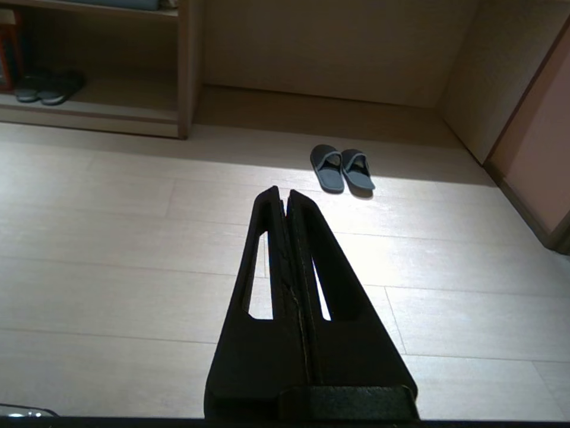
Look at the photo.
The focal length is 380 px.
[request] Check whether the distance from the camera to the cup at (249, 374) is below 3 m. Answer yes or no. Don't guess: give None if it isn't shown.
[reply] None
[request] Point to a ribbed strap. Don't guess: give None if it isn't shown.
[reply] None
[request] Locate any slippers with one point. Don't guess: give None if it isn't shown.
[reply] (347, 168)
